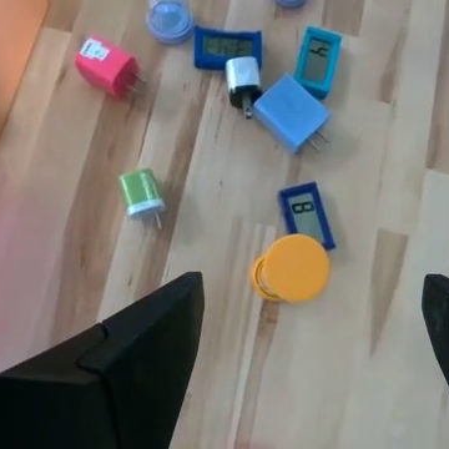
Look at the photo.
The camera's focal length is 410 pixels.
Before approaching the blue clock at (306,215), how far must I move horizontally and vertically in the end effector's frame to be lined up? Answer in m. right 0.02 meters / down 0.06 meters
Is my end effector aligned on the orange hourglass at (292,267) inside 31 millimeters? no
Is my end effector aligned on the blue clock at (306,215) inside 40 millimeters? no
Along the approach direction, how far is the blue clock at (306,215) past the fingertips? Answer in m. 0.24 meters
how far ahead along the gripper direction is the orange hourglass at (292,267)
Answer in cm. 14 centimeters
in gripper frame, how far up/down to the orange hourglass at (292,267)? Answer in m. down 0.06 meters
